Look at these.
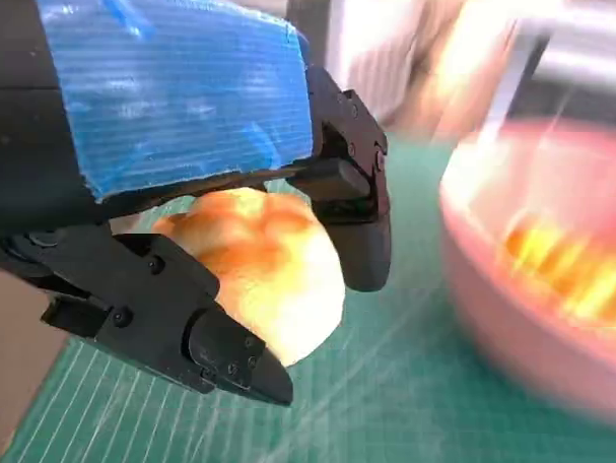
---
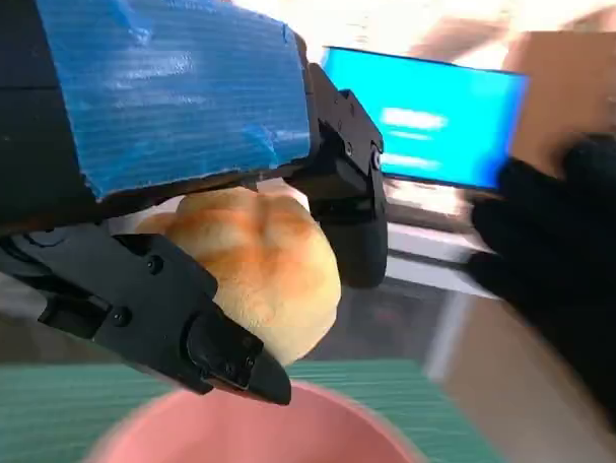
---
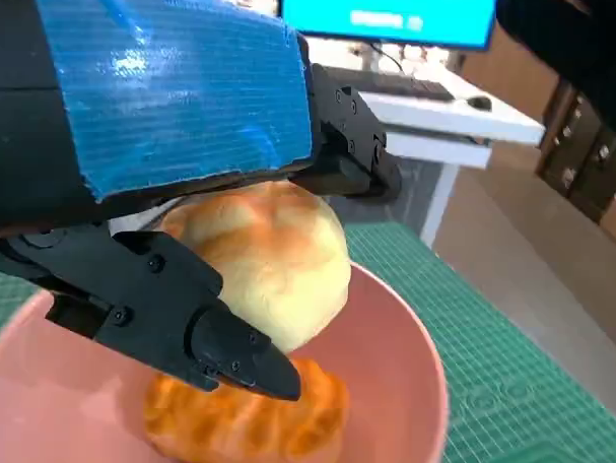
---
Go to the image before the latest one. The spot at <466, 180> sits 115.7 cm from the camera.
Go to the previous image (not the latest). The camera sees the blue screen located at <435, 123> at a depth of 111.8 cm.
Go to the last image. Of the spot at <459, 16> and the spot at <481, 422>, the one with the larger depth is the spot at <459, 16>.
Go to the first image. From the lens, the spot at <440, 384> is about 22.7 cm away.
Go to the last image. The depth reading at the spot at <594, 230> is 221.5 cm.
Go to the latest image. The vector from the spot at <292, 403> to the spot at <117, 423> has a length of 8.6 cm.
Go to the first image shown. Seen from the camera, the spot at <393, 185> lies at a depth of 37.3 cm.
